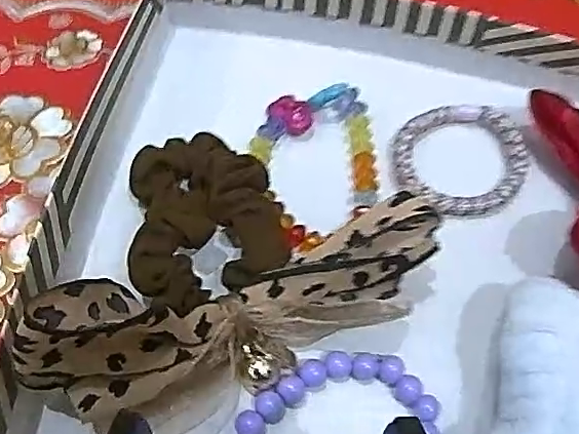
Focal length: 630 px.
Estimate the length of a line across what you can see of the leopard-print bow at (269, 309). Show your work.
Physical size ≈ 13.1 cm
Opposite edges: (18, 377), (407, 272)
Size in the image = √((407 − 18)² + (377 − 272)²) = 403 px
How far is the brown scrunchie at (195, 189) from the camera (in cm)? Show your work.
Physical size ≈ 5.0 cm
Opposite edges: (132, 241), (269, 195)
Size in the image = √((269 − 132)² + (241 − 195)²) = 145 px
Depth = focal length × physical size ÷ size in the image = 630 × 5.0 ÷ 145 = 21.7 cm
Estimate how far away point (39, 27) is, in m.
0.294
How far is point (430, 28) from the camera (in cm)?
26.1
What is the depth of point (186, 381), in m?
0.201
